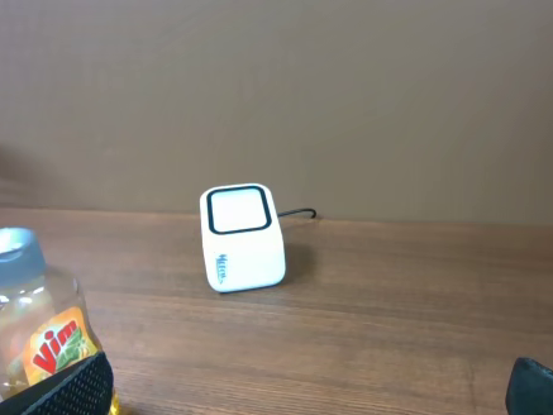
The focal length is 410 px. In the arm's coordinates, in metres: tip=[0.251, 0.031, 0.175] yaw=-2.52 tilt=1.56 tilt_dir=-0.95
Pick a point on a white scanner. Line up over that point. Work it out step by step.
White scanner: at (242, 235)
Spot straight below the gripper: below the picture
Offset right in the picture: about -0.082 m
Offset up in the picture: about 0.349 m
Picture right, in the arm's axes = (cos(yaw), sin(yaw)) = (cos(-2.52), sin(-2.52)) = (-0.813, -0.582)
Picture up, in the arm's axes = (-sin(yaw), cos(yaw)) = (0.582, -0.813)
Move = offset right * picture right + offset up * picture up = -0.082 * (-0.813, -0.582) + 0.349 * (0.582, -0.813) = (0.270, -0.236) m
Goal = tip + move = (0.251, 0.031) + (0.270, -0.236) = (0.521, -0.205) m
Distance to move = sqrt(0.270^2 + (-0.236)^2) = 0.359 m
Lined up to begin with (within 0.02 m)? 0.359 >= 0.02, so no
